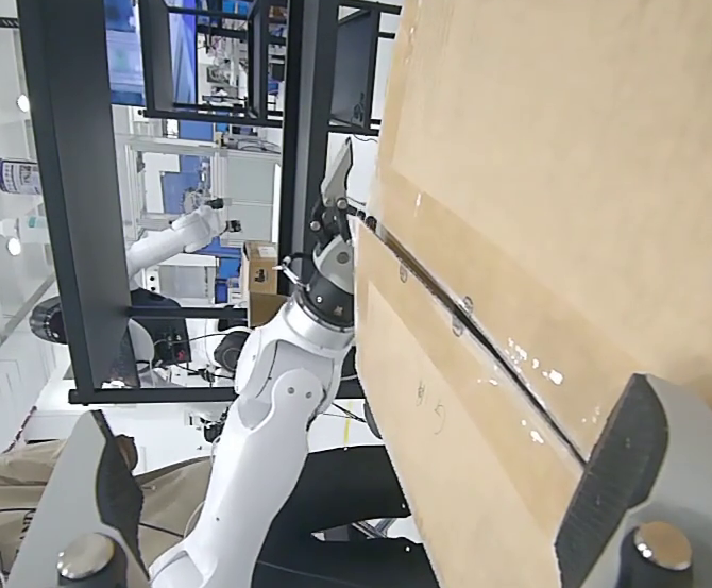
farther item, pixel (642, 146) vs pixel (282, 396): pixel (282, 396)
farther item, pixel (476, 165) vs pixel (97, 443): pixel (476, 165)
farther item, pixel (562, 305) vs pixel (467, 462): pixel (467, 462)
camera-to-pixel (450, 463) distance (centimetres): 20.1
